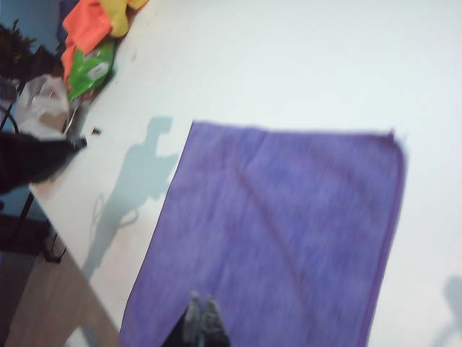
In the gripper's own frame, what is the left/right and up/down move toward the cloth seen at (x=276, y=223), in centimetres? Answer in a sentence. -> To line the gripper up with the cloth seen at (x=276, y=223) in its own frame, it should move 4.4 centimetres right and 11.7 centimetres down.
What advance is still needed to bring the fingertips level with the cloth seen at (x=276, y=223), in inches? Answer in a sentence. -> Only counting the approach direction, the cloth seen at (x=276, y=223) is forward of the fingertip plane by 6.8 inches.
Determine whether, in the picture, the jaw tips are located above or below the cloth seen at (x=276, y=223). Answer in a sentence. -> The jaw tips appear below the cloth seen at (x=276, y=223) in the picture.
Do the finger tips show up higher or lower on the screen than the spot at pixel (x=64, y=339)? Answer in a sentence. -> In the photo, the finger tips appear higher than the spot at pixel (x=64, y=339).
